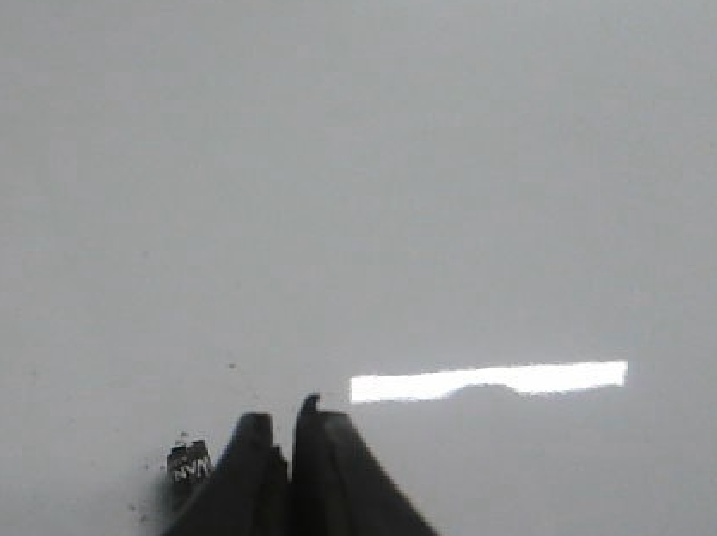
Operator: Let me know whether the surface at 177,308 is farther from the camera than 80 cm.
Robot: no
Operator: Say which is more distant from the camera: the surface at 291,303 or the surface at 258,524.
Robot: the surface at 291,303
Operator: Camera distance of the surface at 74,461, in cm?
Robot: approx. 38.7 cm
Operator: Estimate the distance between the camera and the surface at 695,129. [cm]
Robot: approx. 44.0 cm
Operator: What's the depth of the surface at 57,383 in this frame, in cm?
Robot: approx. 39.3 cm
Operator: From the viewpoint of this shot, is the surface at 406,447 under 20 cm away?
Robot: no
